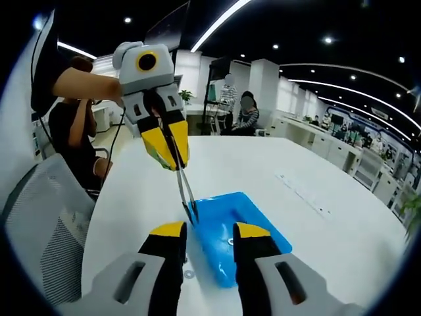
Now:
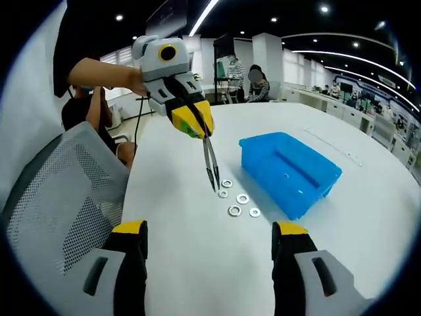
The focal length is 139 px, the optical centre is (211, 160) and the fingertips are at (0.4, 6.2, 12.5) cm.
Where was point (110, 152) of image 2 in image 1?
[77, 184]
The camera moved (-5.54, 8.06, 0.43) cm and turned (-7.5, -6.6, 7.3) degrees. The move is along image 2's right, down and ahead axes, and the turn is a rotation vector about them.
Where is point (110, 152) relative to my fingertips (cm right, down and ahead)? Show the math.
Match in image 1: (77, 184)
Lens distortion: too large to triangulate
Depth: about 24.3 cm
Right of the camera: about -21.8 cm
Down from the camera: about -1.8 cm
From the fingertips = (right, down, depth) - fingertips = (-21.8, -1.8, 24.3) - (0.4, 6.2, 12.5) = (-22.2, -8.0, 11.8) cm
Between the fingers? no
